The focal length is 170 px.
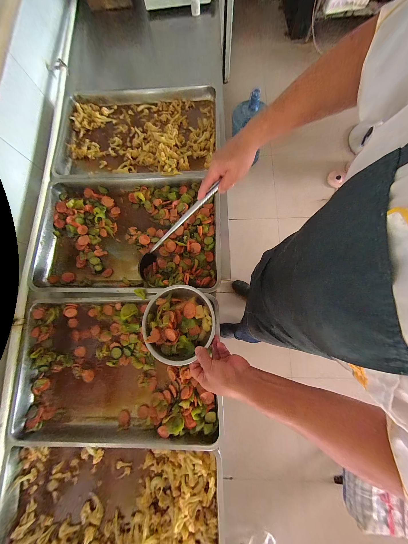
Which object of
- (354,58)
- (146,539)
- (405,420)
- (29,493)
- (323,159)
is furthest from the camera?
(323,159)

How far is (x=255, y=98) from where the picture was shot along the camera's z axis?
1.134m

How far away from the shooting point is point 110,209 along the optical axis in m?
0.625

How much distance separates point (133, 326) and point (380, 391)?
20.92 inches

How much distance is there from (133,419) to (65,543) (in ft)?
1.067

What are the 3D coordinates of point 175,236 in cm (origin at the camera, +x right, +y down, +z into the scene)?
(-9.5, -11.8, 58.6)

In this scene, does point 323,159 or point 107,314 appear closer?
point 107,314

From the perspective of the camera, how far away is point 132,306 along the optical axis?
546 mm

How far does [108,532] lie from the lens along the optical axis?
458mm

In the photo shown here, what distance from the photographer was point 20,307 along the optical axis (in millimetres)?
532

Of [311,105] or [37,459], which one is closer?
[311,105]

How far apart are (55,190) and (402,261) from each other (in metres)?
0.901

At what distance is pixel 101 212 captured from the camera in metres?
0.621

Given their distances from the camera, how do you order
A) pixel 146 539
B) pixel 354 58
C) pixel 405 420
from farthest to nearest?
pixel 146 539 → pixel 354 58 → pixel 405 420

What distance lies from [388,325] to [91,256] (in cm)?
70.8

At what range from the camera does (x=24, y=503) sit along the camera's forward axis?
48.0cm

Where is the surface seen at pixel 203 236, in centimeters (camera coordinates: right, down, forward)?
(0.0, -11.1, 55.4)

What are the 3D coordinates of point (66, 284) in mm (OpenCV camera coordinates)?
(-453, 40, 574)

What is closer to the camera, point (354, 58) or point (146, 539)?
point (354, 58)

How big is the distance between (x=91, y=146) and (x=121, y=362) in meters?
0.825

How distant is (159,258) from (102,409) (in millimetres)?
485

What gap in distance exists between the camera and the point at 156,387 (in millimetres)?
512

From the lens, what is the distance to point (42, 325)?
553 mm
